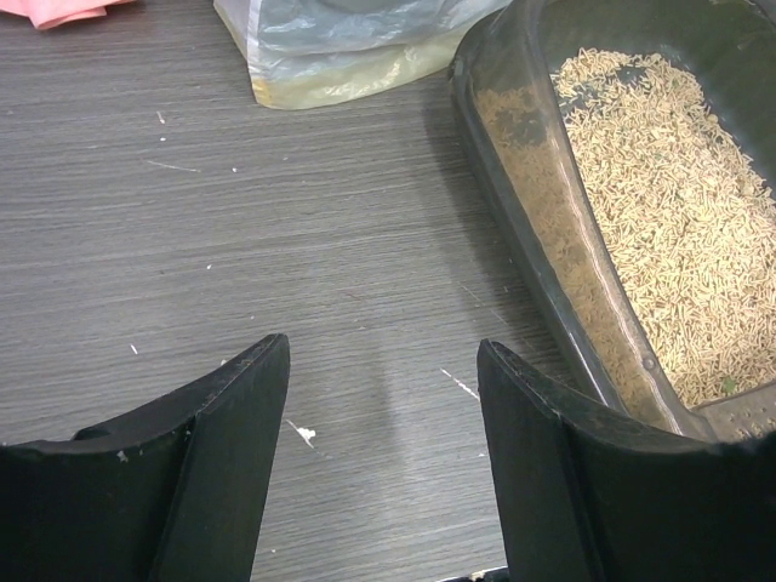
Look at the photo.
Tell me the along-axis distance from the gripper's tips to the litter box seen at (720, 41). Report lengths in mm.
The litter box seen at (720, 41): 303 mm.

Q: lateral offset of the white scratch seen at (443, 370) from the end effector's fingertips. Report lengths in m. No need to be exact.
Looks like 0.04 m to the right.

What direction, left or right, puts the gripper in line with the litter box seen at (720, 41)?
Right, I think.

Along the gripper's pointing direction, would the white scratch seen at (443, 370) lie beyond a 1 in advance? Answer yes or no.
yes

